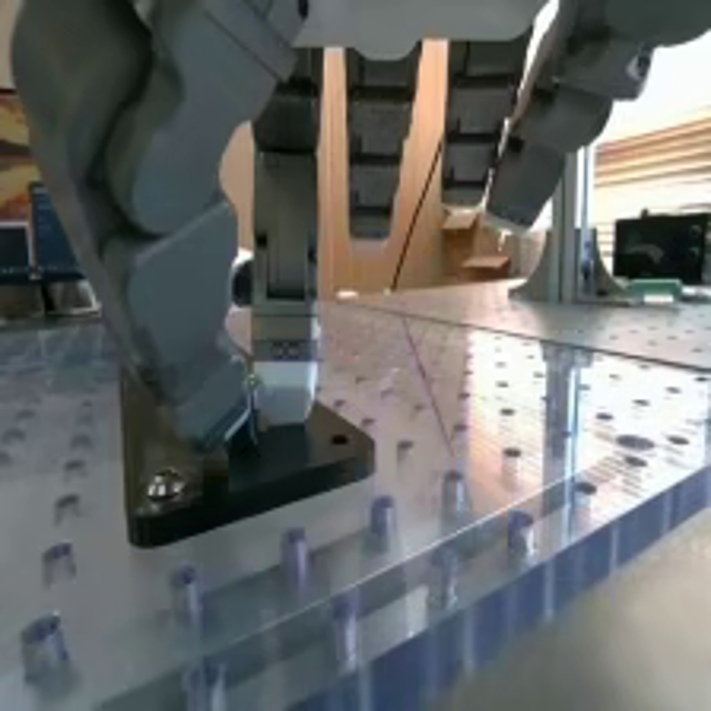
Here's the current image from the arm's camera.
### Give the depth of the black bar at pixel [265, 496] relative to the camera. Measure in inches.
About 4.4 in

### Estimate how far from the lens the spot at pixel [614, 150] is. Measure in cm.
About 249.4 cm

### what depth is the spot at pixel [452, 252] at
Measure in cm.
About 340.2 cm

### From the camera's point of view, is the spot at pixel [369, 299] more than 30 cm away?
Yes

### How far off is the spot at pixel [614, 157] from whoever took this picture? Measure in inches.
About 98.2 in

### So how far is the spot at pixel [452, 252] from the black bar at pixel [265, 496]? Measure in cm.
About 343.1 cm

